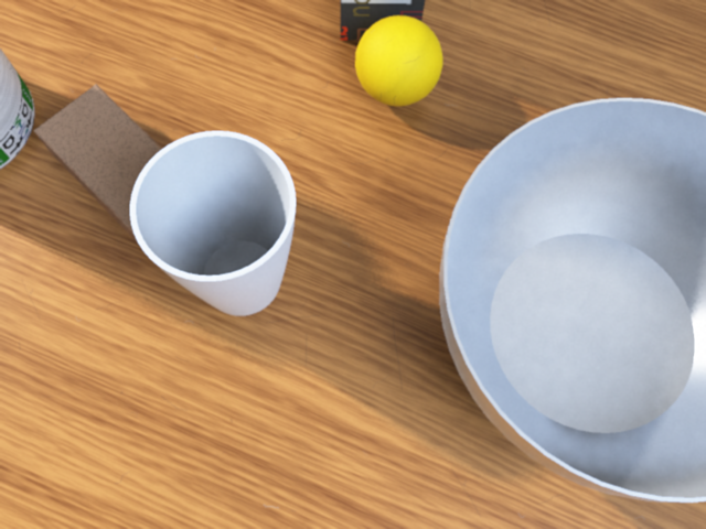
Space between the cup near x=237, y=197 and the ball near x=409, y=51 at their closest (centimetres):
8 cm
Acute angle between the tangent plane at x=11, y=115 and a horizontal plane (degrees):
90 degrees
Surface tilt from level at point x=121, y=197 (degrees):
0 degrees
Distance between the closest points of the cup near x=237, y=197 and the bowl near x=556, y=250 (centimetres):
5 cm
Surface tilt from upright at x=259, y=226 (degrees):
9 degrees
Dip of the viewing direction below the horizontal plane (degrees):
70 degrees
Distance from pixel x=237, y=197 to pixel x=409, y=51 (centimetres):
10 cm
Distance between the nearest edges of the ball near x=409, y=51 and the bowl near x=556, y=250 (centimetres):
6 cm
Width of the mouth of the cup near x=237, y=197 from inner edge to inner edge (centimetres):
5 cm
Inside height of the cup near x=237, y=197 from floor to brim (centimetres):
7 cm
